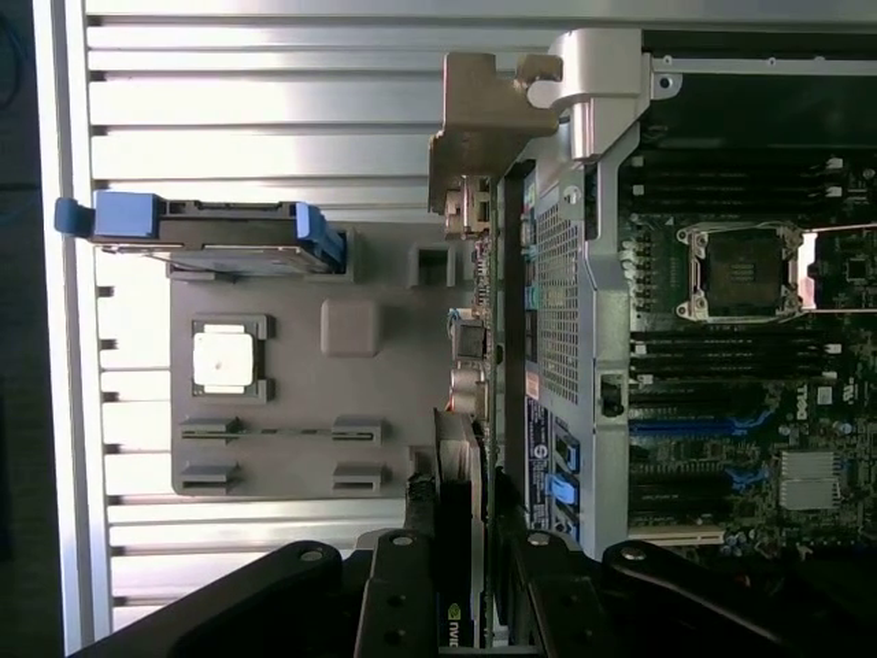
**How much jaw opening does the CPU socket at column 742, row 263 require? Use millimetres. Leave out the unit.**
80

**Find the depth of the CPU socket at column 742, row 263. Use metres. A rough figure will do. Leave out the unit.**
0.40

